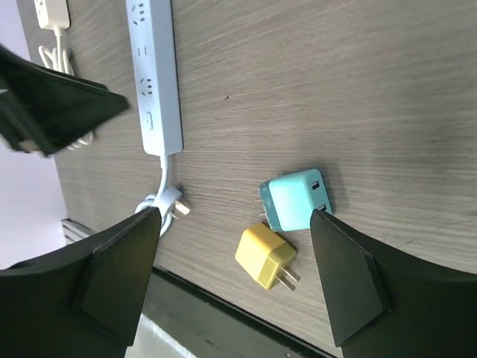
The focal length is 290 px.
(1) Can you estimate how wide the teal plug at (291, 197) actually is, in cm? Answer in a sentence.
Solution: The teal plug at (291, 197) is approximately 5.0 centimetres in width.
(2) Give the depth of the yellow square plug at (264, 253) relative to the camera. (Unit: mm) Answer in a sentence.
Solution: The range from the camera to the yellow square plug at (264, 253) is 245 millimetres.
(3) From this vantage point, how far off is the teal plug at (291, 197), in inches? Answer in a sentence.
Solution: The teal plug at (291, 197) lies at roughly 8.3 inches from the camera.
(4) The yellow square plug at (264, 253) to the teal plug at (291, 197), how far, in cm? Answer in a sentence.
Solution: Going straight from the yellow square plug at (264, 253) to the teal plug at (291, 197) covers 6.2 centimetres.
